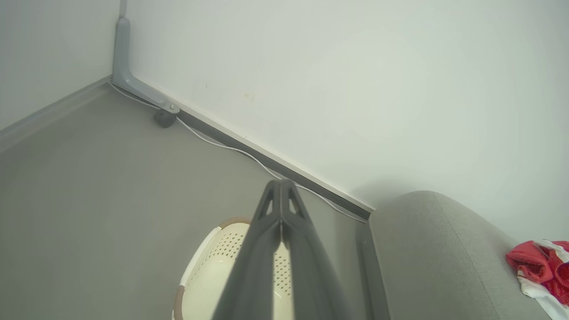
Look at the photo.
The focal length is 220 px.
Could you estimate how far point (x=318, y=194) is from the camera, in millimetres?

It's about 912 mm away.

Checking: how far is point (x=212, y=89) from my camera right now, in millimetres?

Close to 689 mm.

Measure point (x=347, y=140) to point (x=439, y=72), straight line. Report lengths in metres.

approx 0.311 m

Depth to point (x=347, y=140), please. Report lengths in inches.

It's 29.3 in away.

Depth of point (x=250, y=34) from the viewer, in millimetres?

Looks like 573 mm.

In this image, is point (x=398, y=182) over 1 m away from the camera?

no

